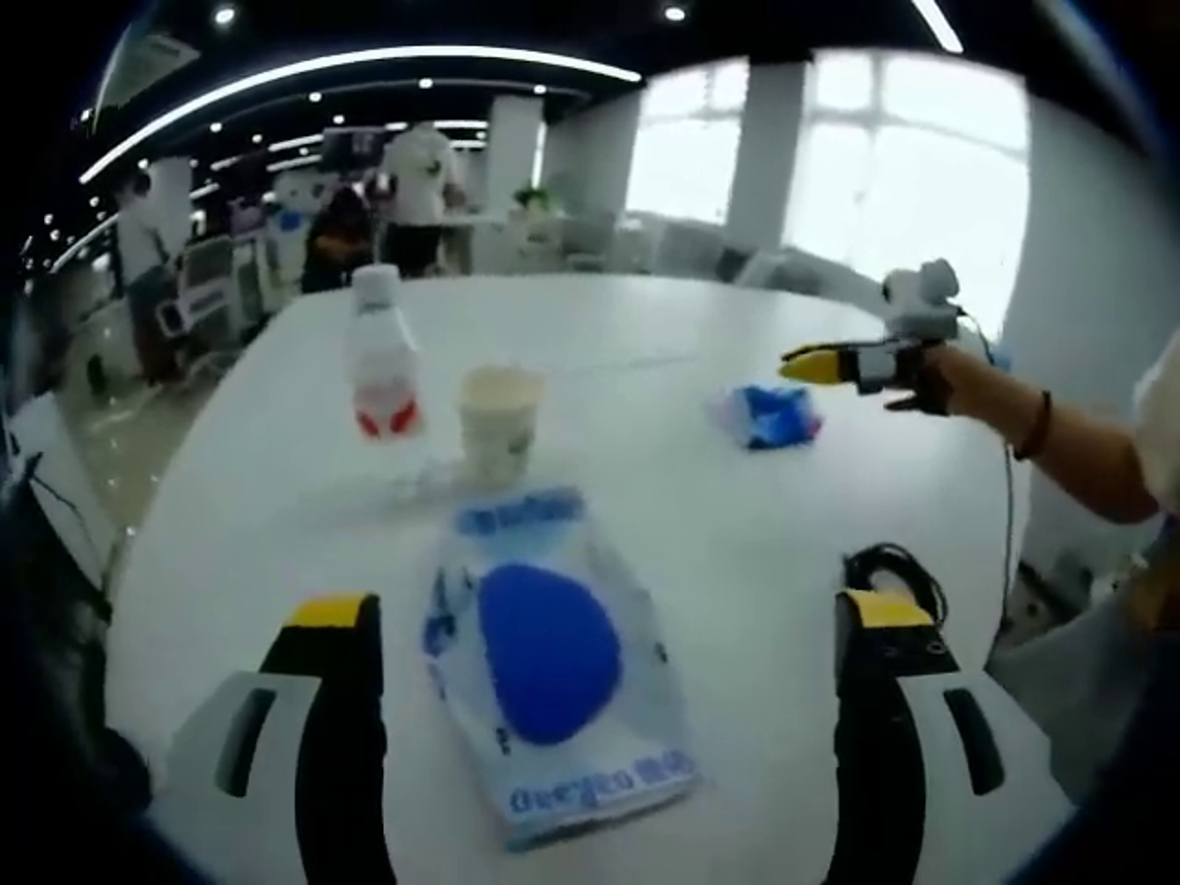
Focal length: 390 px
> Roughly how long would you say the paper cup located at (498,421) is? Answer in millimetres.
Around 93 millimetres, longest side.
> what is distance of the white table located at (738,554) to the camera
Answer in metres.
It's roughly 0.279 metres from the lens.
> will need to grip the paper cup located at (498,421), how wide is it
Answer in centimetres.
My estimate is 5.6 centimetres.
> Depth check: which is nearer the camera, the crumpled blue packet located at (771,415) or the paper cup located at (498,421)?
The paper cup is nearer.
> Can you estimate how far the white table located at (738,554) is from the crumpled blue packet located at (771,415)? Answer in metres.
That's roughly 0.224 metres.
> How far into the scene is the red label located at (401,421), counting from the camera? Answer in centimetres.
Close to 24.2 centimetres.
